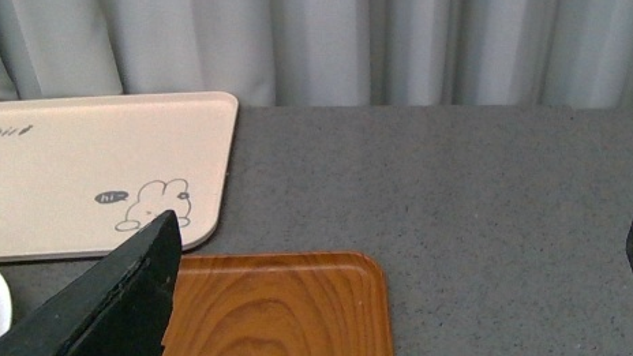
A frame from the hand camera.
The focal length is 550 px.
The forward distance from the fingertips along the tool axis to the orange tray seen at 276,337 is 18 cm.
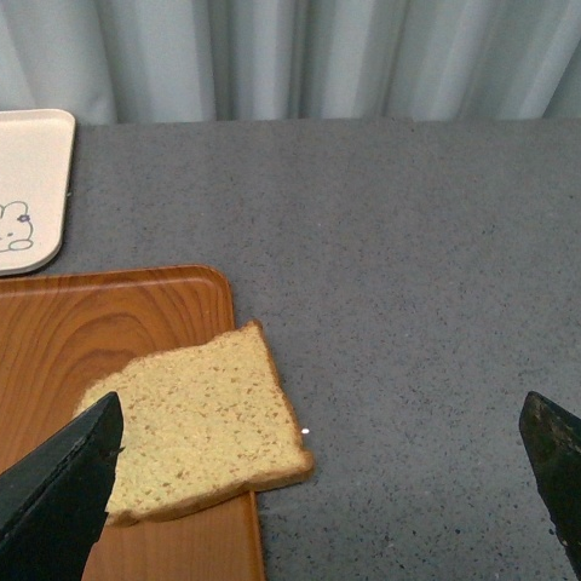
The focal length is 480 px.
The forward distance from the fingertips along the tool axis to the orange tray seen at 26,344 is 22 cm.
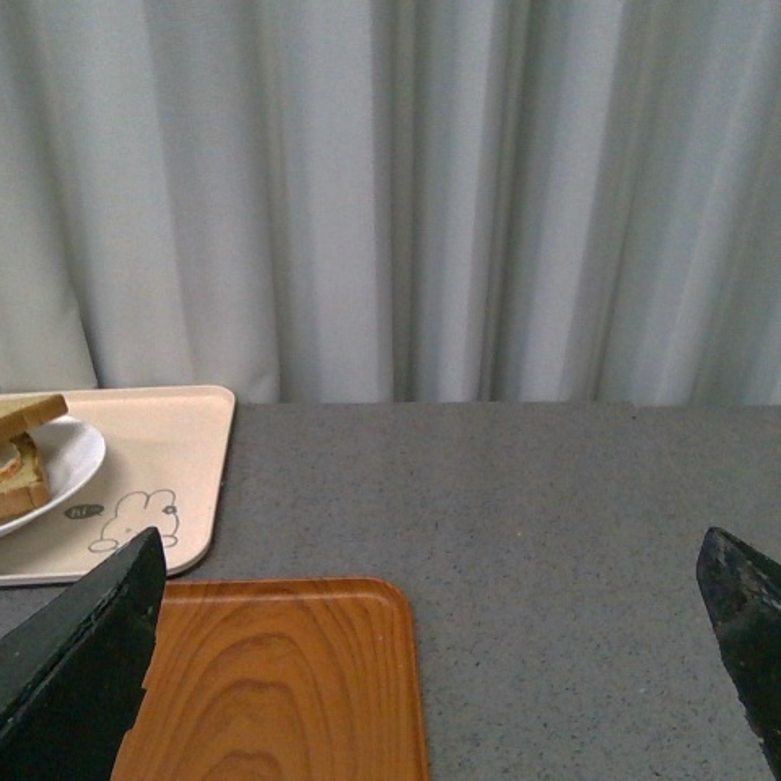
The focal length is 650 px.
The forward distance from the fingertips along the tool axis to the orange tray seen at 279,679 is 18 cm.
